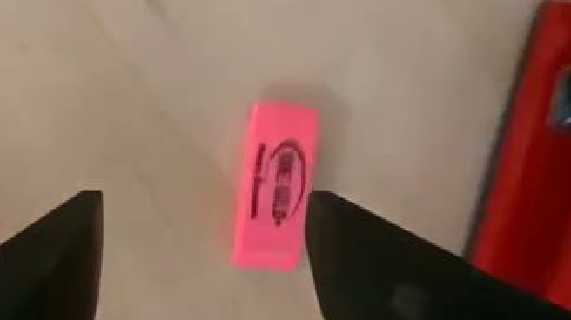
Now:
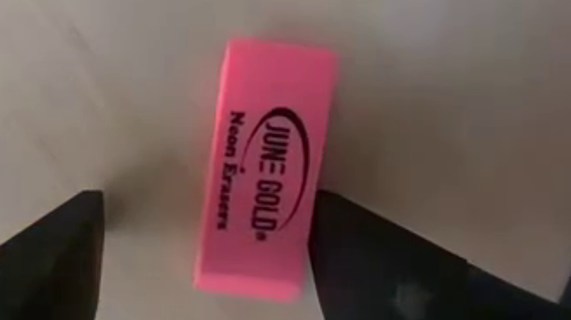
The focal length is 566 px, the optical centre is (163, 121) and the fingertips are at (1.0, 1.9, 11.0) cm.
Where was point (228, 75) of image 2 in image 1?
[256, 121]
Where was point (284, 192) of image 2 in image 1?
[291, 193]
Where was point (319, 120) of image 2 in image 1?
[311, 149]
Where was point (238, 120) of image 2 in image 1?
[263, 149]
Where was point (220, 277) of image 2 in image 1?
[251, 252]
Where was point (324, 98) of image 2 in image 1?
[312, 133]
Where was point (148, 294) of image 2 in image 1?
[202, 267]
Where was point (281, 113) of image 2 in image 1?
[288, 144]
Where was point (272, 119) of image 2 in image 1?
[283, 148]
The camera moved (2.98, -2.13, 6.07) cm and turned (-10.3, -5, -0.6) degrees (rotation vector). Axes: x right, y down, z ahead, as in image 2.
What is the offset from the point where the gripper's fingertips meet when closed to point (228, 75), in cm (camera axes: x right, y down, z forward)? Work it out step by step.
Match in image 1: (256, 121)
Lens distortion: small
With the camera's turn undone = (256, 121) rotated by (10.3, 5, 0.6) degrees = (310, 18)
Shift in x = 310 - 228 = 82 px
Pixels from centre = 310 - 163 = 147 px
Depth = (focal length * move right - pixels from centre * move ahead) / shift = (566 * 2.98 - 147 * 6.07) / 82 = (1686.68 - 892.29) / 82 = 794.39 / 82 = 9.7 cm
Right of the camera = (x - centre x) * depth / focal length = (228 - 163) * 9.7 / 566 = 1.1 cm
Down from the camera = (y - centre y) * depth / focal length = (75 - 121) * 9.7 / 566 = -0.8 cm
From the fingertips = (right, down, depth) - fingertips = (1.1, -0.8, 9.7) - (1.0, 1.9, 11.0) = (0.1, -2.7, -1.3) cm
Would the fingertips close on that exact spot? no
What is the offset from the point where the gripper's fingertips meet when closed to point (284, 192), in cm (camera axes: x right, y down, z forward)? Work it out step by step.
Match in image 1: (291, 193)
Lens distortion: small
With the camera's turn undone = (291, 193) rotated by (10.3, 5, 0.6) degrees = (343, 93)
Shift in y = 93 - 192 = -99 px
Pixels from centre = 93 - 121 = -28 px
Depth = (focal length * move down - pixels from centre * move ahead) / shift = (566 * (-2.13) - (-28) * 6.07) / (-99) = (-1205.58 - (-169.96)) / (-99) = -1035.62 / (-99) = 10.5 cm
Right of the camera = (x - centre x) * depth / focal length = (284 - 163) * 10.5 / 566 = 2.2 cm
Down from the camera = (y - centre y) * depth / focal length = (192 - 121) * 10.5 / 566 = 1.3 cm
From the fingertips = (right, down, depth) - fingertips = (2.2, 1.3, 10.5) - (1.0, 1.9, 11.0) = (1.2, -0.6, -0.5) cm
Would the fingertips close on that exact spot? yes
